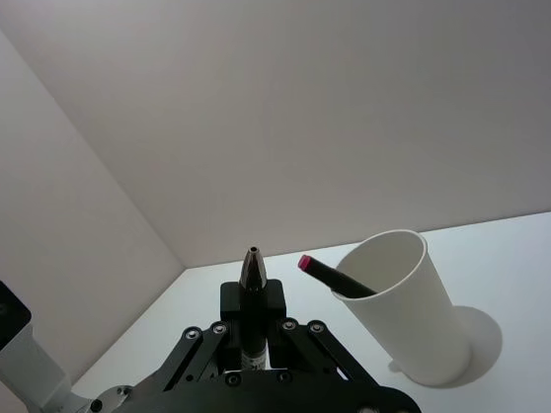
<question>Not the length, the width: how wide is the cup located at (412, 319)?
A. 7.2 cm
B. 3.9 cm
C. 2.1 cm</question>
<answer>A</answer>
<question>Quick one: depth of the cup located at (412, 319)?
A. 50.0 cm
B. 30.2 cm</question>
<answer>B</answer>
